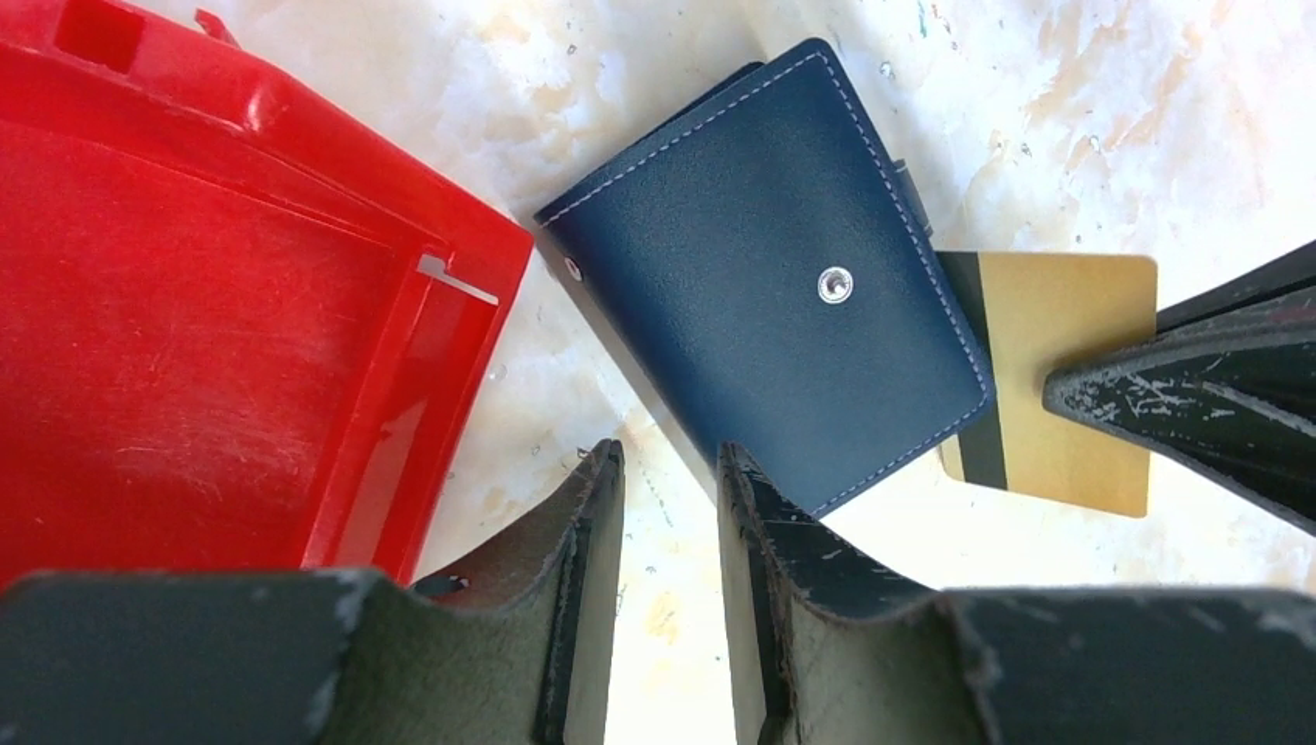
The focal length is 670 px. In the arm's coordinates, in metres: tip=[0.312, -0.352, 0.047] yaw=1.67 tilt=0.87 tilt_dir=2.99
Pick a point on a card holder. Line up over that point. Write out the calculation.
Card holder: at (742, 236)
Where the gripper would land: (634, 439)
Offset right in the picture ≈ 0.018 m
Offset up in the picture ≈ 0.049 m
Picture right, in the arm's axes = (cos(yaw), sin(yaw)) = (cos(1.67), sin(1.67)) = (-0.099, 0.995)
Picture up, in the arm's axes = (-sin(yaw), cos(yaw)) = (-0.995, -0.099)
Move = offset right × picture right + offset up × picture up = 0.018 × (-0.099, 0.995) + 0.049 × (-0.995, -0.099) = (-0.051, 0.013) m
Goal = tip + move = (0.312, -0.352) + (-0.051, 0.013) = (0.261, -0.339) m
Length of the move = √((-0.051)² + 0.013²) = 0.053 m
Lined up already (within 0.02 m)? 0.053 ≥ 0.02, so no
